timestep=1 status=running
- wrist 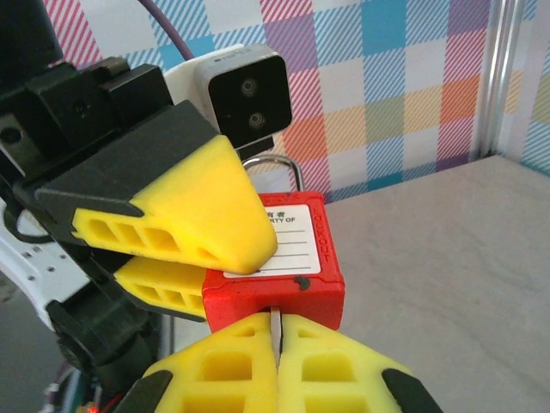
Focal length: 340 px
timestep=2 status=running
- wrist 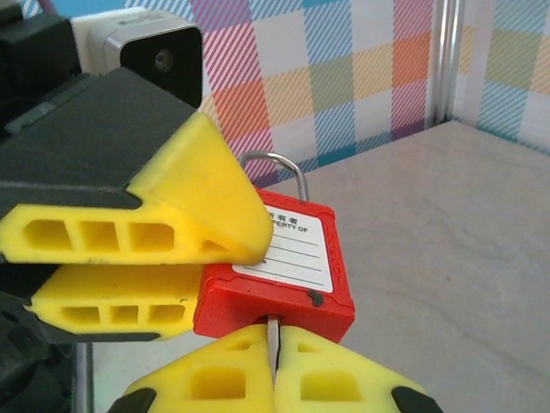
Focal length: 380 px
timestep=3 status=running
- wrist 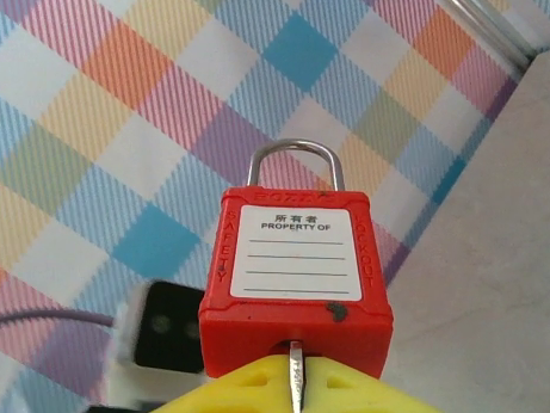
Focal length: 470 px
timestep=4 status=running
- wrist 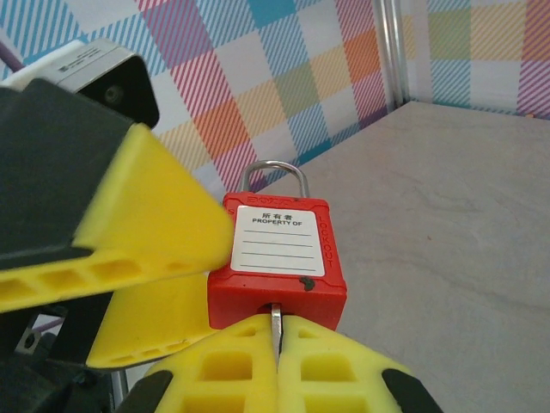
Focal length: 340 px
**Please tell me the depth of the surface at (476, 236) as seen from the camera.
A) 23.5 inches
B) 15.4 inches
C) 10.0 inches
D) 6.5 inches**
B

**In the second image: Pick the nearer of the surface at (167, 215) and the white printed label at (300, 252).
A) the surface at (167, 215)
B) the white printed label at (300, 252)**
A

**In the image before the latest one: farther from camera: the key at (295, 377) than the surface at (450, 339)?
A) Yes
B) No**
B

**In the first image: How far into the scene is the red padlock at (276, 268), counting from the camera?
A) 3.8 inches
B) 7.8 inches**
A

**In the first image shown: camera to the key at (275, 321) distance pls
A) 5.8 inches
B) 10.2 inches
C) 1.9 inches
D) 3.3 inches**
D

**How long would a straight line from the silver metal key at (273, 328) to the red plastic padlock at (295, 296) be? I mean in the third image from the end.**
0.4 inches.

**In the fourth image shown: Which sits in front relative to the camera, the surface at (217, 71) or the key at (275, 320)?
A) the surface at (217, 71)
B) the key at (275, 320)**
B

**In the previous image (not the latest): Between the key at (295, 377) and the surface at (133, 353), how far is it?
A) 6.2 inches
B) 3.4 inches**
A

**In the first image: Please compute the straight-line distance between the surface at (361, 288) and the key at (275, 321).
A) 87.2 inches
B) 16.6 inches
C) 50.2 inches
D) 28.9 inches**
B

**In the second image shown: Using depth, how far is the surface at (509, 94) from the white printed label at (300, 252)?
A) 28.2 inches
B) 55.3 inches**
A

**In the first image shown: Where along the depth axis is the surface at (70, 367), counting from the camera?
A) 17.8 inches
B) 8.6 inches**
A

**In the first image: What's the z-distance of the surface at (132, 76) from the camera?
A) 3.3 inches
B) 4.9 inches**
B

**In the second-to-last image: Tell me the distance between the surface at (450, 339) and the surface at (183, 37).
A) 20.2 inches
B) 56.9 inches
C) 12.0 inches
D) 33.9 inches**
A

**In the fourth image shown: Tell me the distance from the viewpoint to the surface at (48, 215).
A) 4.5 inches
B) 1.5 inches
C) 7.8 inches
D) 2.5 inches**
D

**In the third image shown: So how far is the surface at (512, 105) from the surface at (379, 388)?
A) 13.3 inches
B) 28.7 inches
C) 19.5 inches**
B

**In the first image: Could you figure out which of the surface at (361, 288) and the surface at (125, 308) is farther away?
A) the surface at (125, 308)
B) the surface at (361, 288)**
B

